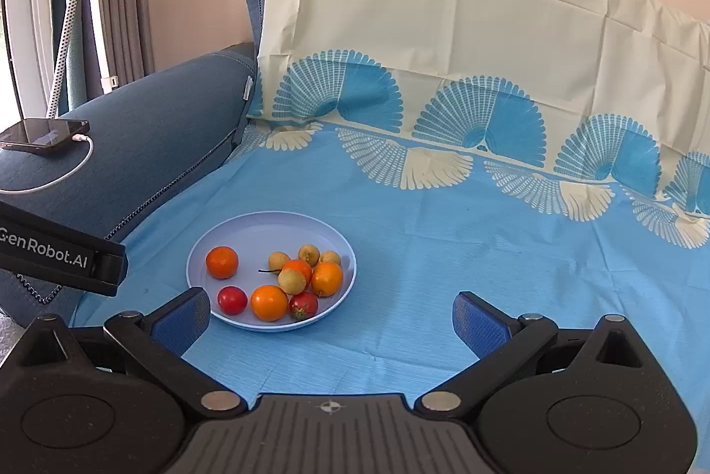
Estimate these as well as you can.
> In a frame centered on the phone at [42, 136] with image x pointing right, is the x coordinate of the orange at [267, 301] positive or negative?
positive
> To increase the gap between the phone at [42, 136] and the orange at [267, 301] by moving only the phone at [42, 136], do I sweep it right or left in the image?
left
